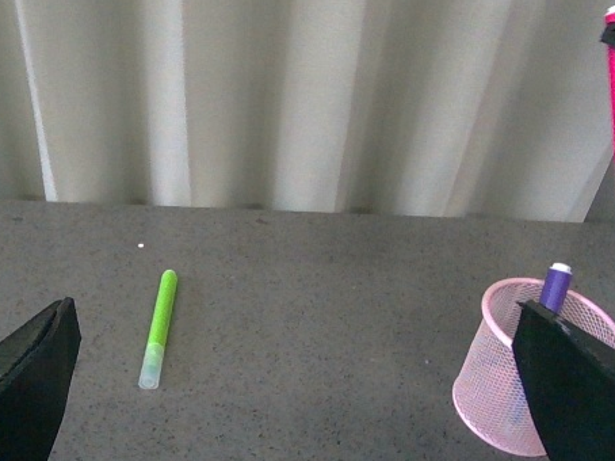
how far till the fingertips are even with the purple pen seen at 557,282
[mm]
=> around 229 millimeters
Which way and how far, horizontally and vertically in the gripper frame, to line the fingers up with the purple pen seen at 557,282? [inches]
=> right by 8.6 inches; down by 6.7 inches
